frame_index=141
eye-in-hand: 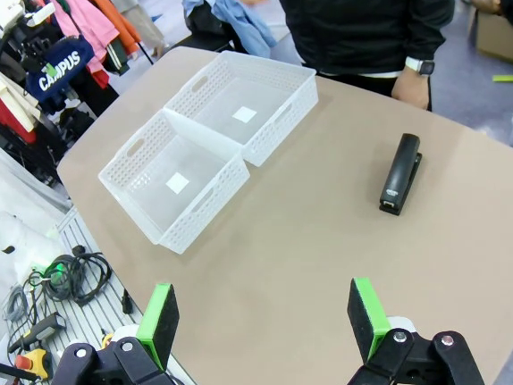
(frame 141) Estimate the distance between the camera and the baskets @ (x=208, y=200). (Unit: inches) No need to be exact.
approximately 21 inches
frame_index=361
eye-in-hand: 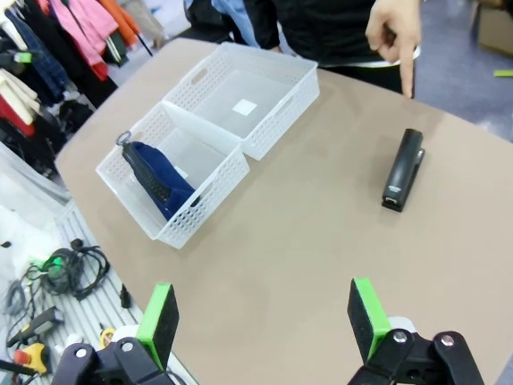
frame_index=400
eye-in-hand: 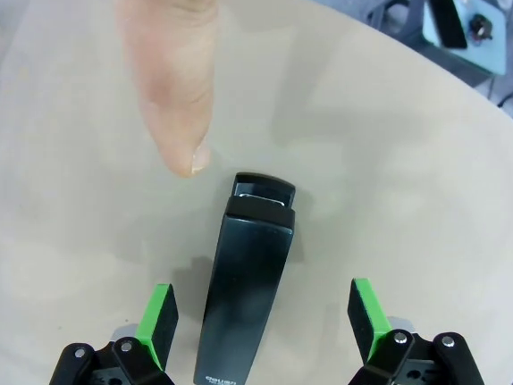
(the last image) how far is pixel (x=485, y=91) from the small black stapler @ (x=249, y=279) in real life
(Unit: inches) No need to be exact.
approximately 54 inches
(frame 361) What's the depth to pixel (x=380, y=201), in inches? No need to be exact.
approximately 18 inches
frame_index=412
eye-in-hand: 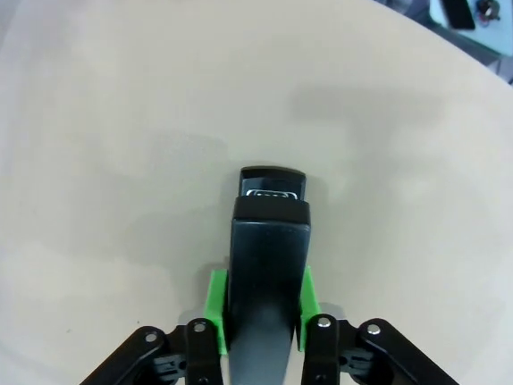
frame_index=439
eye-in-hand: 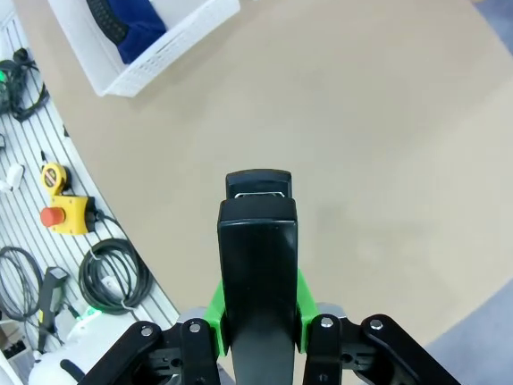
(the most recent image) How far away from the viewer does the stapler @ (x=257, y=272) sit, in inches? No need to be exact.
approximately 5 inches
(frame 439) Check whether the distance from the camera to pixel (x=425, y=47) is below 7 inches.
no
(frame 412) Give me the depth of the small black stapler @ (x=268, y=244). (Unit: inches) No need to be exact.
approximately 4 inches
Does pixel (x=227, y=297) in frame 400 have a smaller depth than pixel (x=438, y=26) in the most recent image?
yes
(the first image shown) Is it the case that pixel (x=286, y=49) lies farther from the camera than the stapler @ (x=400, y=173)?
yes
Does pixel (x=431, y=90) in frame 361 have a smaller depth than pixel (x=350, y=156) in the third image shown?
no
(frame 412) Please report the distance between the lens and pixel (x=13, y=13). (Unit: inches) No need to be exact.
approximately 6 inches
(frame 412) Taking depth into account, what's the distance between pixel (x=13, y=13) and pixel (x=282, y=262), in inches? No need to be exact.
approximately 9 inches
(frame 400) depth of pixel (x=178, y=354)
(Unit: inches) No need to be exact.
approximately 7 inches
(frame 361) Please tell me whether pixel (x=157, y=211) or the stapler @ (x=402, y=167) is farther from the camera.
pixel (x=157, y=211)
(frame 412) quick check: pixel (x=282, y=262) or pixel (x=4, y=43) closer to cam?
pixel (x=282, y=262)
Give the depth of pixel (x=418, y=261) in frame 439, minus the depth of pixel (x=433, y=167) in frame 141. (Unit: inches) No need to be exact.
-4 inches
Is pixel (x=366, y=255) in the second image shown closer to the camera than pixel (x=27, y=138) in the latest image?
yes
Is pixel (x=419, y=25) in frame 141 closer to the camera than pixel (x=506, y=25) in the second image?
yes
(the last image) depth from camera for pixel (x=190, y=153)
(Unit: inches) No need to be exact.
approximately 16 inches
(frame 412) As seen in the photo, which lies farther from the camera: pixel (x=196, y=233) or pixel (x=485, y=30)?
pixel (x=485, y=30)
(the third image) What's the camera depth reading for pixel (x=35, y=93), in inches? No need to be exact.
approximately 7 inches
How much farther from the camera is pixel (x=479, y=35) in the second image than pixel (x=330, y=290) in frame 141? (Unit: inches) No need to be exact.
46 inches
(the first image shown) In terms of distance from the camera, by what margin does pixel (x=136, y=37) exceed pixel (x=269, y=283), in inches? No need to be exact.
approximately 56 inches
